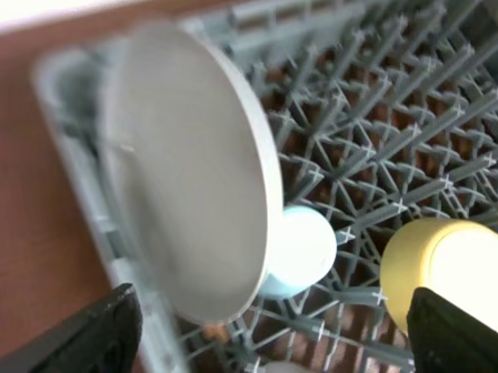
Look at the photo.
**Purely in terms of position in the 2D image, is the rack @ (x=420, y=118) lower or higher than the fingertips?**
In the 2D image, the rack @ (x=420, y=118) appears higher than the fingertips.

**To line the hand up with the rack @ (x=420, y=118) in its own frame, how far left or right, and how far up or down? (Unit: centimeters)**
To line the gripper up with the rack @ (x=420, y=118) in its own frame, it should move 17.5 cm to the right and 4.9 cm down.

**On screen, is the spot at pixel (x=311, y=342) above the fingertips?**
No.

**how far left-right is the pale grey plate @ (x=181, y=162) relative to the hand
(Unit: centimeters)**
Something like 5.9 cm to the left.

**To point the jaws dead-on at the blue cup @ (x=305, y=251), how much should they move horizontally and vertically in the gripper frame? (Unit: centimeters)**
Aligning the claw with the blue cup @ (x=305, y=251) in the gripper's frame takes 2.2 cm to the right and 8.6 cm down.

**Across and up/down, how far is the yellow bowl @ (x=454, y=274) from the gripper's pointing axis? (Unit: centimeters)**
You'd move 14.5 cm to the right and 12.4 cm down.

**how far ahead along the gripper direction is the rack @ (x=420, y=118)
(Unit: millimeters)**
Estimated 348 mm.

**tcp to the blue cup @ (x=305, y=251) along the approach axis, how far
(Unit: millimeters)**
137 mm along the approach axis.

